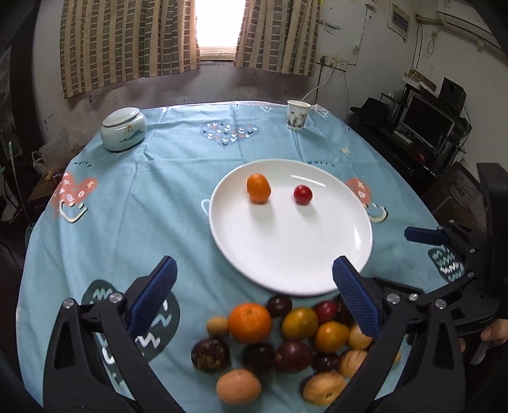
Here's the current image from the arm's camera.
Do you know how wide the red round fruit at (303, 194) is? Round it. Say it as you would aloud. three centimetres
How far away from the viewer does the white plate at (285, 241) sit? Round it. Say it as you would aloud. twenty-eight centimetres
Length of the straight line joining the paper cup at (297, 114) and the white plate at (285, 241)? Round it. Say it as you would aloud. forty-one centimetres
closest to cam between the red round fruit at (303, 194) and the lidded ceramic jar at (124, 128)? the red round fruit
